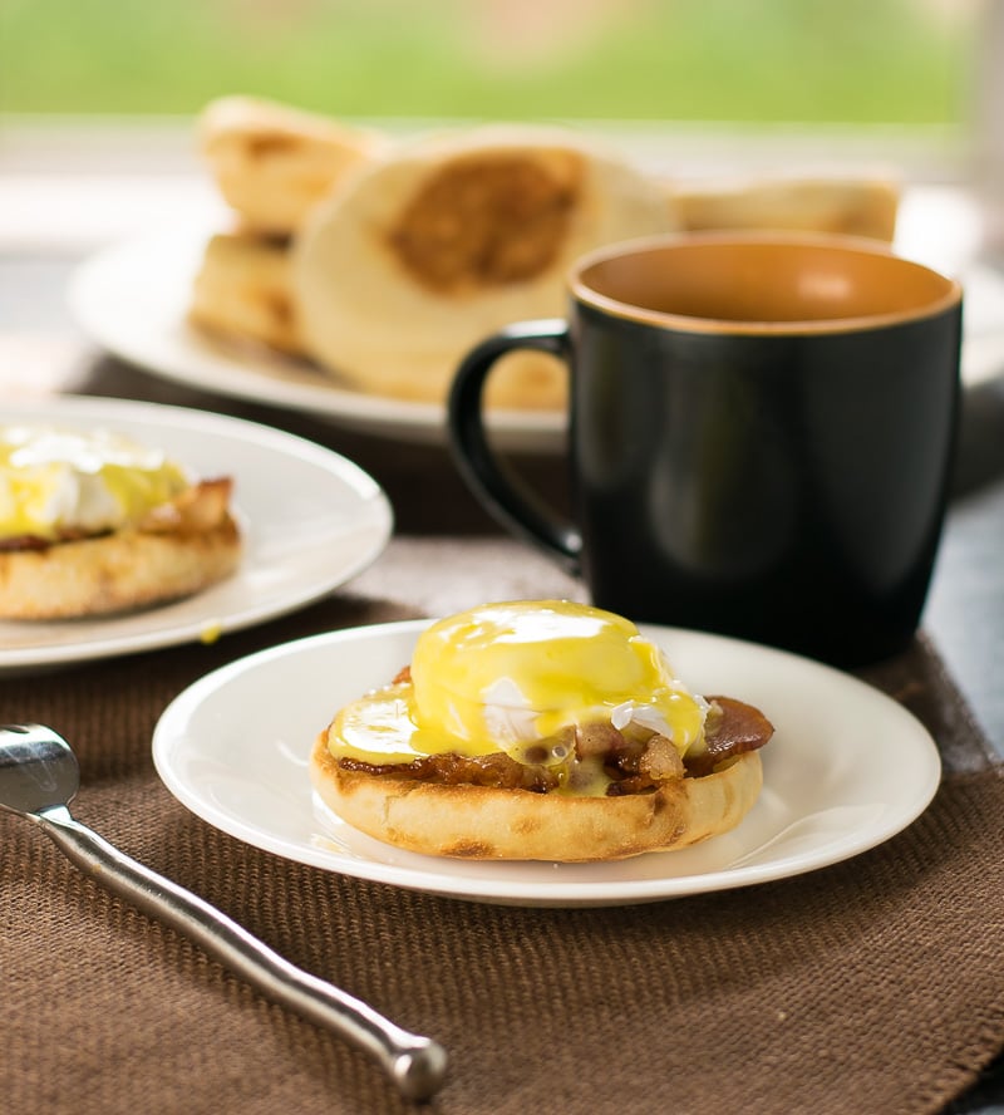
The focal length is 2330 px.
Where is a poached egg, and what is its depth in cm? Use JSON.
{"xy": [521, 687], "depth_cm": 47.9}
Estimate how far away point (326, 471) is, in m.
0.669
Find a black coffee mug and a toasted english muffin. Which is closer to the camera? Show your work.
Black coffee mug: at (746, 437), depth ≈ 56.7 cm
Toasted english muffin: at (536, 811), depth ≈ 46.7 cm
Comparison: 46.7 < 56.7
Closer: toasted english muffin
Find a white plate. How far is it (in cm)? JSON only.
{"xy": [787, 828], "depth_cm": 49.8}
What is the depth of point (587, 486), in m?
0.605
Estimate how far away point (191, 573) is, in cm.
60.2
